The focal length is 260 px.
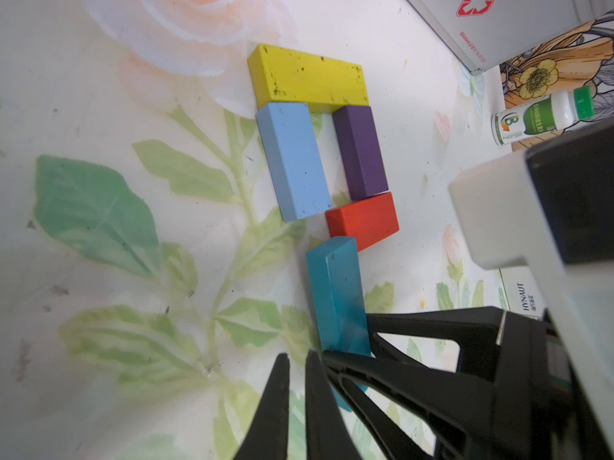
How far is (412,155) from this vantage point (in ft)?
0.830

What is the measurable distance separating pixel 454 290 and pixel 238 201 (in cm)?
25.6

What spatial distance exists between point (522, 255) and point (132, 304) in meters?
0.139

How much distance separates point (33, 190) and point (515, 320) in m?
0.206

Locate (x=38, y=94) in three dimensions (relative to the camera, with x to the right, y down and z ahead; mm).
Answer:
(-97, -46, 89)

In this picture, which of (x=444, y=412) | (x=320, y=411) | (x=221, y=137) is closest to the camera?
(x=320, y=411)

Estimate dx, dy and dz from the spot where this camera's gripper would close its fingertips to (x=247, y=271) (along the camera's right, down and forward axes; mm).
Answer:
(-29, -28, 38)

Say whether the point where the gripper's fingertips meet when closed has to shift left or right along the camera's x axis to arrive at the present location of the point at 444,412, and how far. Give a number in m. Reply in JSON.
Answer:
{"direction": "right", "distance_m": 0.053}

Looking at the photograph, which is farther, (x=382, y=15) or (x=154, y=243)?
(x=382, y=15)

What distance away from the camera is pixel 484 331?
13.4 cm

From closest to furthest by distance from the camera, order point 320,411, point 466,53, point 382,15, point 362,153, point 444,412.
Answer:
1. point 320,411
2. point 444,412
3. point 362,153
4. point 382,15
5. point 466,53

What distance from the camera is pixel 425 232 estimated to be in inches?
10.07

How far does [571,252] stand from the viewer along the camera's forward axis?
7.3 cm

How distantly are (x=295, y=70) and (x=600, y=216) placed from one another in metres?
0.143

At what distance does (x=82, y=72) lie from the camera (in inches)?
3.84

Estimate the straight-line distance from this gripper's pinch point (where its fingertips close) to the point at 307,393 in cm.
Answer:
2.1

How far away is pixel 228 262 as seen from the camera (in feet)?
0.423

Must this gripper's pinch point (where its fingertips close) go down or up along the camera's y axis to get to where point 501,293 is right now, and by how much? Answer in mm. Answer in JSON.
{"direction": "down", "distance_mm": 36}

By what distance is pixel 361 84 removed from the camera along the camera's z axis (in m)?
0.187

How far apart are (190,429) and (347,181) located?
160 mm

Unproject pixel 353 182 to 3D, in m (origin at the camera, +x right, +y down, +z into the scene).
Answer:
(0.033, -0.032, 0.188)

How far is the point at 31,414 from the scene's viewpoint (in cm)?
8.3

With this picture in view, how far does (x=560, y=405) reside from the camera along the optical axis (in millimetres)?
93

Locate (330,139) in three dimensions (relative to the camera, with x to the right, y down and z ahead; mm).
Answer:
(16, -61, 184)

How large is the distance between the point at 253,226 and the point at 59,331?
0.276 ft

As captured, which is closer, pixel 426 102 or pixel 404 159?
pixel 404 159
